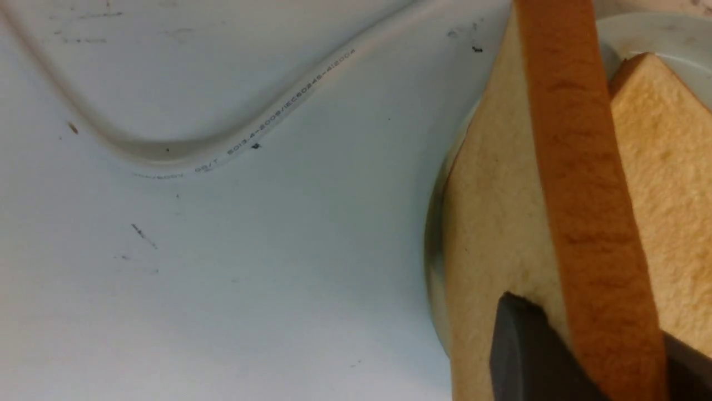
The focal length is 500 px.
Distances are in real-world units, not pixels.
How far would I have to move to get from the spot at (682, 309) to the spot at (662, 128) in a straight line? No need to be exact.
8 centimetres
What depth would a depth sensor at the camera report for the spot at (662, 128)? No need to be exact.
20 centimetres
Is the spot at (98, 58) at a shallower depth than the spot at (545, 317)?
Nope
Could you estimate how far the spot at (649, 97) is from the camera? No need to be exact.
20 centimetres
